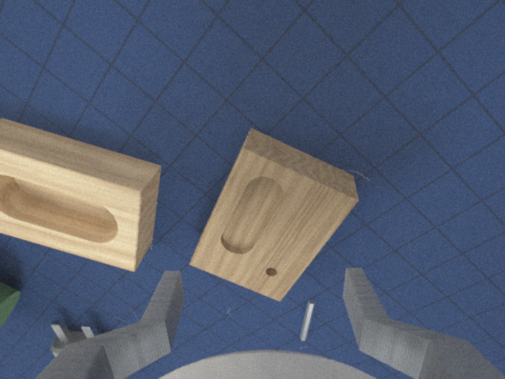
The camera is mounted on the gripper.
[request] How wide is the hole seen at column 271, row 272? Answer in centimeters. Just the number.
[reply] 0.5
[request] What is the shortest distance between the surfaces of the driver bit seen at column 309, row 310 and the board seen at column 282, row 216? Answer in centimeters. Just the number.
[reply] 2.3
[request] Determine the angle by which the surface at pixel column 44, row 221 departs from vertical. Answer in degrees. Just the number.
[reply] 0
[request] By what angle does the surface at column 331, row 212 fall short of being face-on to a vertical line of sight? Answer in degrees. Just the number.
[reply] 0
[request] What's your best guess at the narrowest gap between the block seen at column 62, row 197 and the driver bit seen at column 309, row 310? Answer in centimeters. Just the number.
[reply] 9.1
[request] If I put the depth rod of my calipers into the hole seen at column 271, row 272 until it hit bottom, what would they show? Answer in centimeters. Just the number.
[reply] 0.3
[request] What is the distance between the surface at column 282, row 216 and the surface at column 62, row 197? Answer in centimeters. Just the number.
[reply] 10.8
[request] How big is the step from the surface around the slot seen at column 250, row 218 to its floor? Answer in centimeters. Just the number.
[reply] 0.4
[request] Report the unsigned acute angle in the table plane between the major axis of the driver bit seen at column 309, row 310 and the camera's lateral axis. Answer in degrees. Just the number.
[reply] 87
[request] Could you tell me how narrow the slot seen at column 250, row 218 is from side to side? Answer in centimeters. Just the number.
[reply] 1.5
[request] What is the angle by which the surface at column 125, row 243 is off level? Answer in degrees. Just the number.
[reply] 0
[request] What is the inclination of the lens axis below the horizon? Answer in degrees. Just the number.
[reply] 56
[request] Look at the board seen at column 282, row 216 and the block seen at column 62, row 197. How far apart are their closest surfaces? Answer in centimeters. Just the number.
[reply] 2.4
